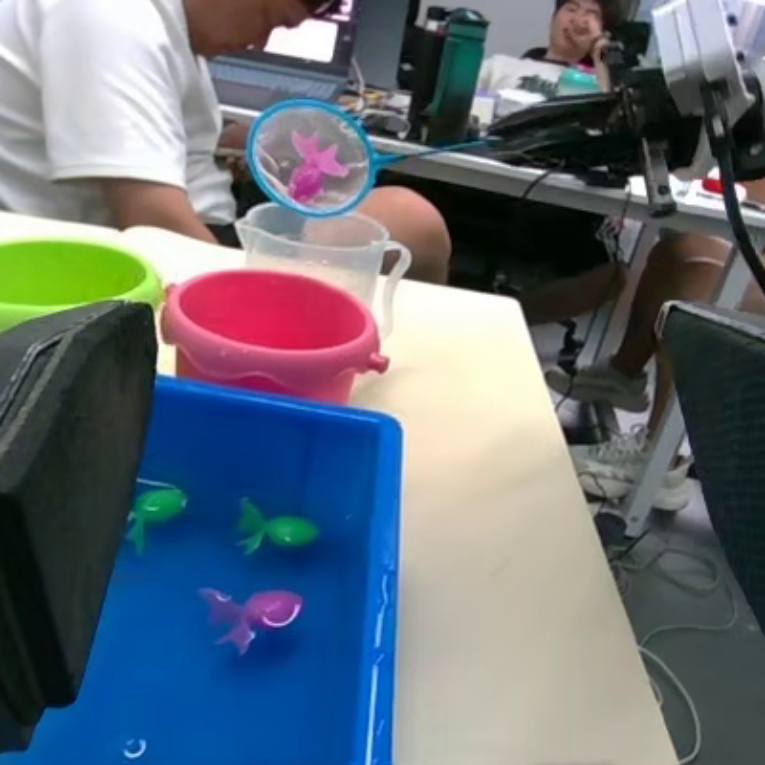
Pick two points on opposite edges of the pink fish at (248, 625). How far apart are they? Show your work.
Physical size ~ 2.1 cm
Opposite edges: (248, 649), (250, 598)
Size in pixels = sqrt((250 - 248)**2 + (649 - 598)**2) = 51 px
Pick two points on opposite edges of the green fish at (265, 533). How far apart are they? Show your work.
Physical size ~ 3.4 cm
Opposite edges: (238, 524), (303, 546)
Size in pixels = sqrt((303 - 238)**2 + (546 - 524)**2) = 69 px
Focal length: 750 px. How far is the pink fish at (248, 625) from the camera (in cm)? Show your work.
Depth = focal length * physical size / size in pixels = 750 * 2.1 / 51 = 30.9 cm
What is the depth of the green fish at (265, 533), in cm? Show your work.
Depth = focal length * physical size / size in pixels = 750 * 3.4 / 69 = 37.0 cm
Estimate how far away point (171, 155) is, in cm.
94.1
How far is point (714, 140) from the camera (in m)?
0.37
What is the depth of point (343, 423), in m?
0.34
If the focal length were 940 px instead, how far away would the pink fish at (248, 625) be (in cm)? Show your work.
Depth = focal length * physical size / size in pixels = 940 * 2.1 / 51 = 38.7 cm
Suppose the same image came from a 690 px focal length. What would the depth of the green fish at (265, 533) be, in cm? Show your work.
Depth = focal length * physical size / size in pixels = 690 * 3.4 / 69 = 34.0 cm
